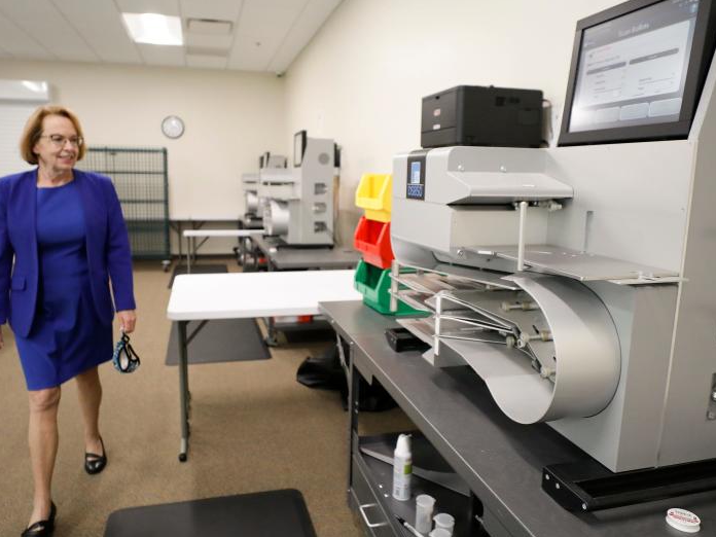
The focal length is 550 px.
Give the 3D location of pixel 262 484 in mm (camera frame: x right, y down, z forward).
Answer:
(-413, 944, 2448)

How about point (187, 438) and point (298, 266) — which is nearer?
point (187, 438)

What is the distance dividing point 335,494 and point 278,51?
597 centimetres

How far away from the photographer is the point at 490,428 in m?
1.31

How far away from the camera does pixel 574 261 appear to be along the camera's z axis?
1108mm

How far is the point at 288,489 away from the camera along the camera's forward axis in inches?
94.6

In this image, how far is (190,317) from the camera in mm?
2309

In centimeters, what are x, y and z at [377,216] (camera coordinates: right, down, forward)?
(10, -26, 278)

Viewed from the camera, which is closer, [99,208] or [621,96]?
[621,96]

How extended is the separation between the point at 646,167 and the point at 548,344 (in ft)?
1.35

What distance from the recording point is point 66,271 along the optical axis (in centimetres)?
211

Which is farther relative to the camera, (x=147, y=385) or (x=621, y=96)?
(x=147, y=385)

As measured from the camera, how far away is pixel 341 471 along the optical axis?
2.54 metres

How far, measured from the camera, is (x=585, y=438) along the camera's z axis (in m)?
1.12

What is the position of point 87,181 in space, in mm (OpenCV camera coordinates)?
(-1038, -336, 2178)

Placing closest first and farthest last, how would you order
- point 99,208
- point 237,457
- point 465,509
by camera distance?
1. point 465,509
2. point 99,208
3. point 237,457

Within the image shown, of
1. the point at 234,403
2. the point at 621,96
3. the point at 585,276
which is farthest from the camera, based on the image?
the point at 234,403

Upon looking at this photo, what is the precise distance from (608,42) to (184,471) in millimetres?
2390

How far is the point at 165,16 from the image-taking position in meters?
5.61

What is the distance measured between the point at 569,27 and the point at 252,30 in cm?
469

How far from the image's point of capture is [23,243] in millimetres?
2042

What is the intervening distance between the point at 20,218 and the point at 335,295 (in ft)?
4.37

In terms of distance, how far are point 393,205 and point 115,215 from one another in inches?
47.8
